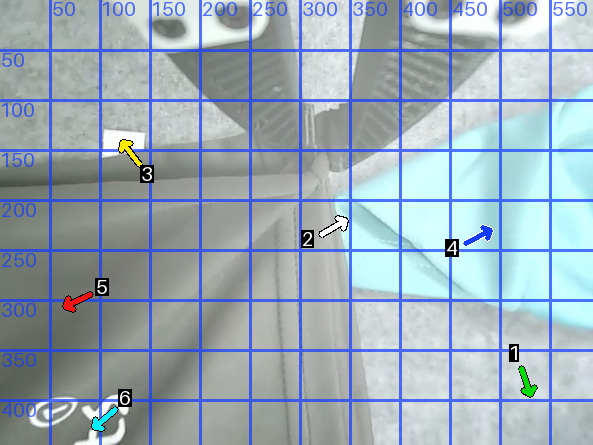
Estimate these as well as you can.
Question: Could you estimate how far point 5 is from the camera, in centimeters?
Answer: 13.0 cm

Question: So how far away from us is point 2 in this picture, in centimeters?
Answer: 13.7 cm

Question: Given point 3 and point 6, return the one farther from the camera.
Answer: Point 3

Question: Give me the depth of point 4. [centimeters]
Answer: 13.5 cm

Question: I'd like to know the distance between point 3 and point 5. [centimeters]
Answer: 5.7 cm

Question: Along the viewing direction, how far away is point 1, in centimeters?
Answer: 14.0 cm

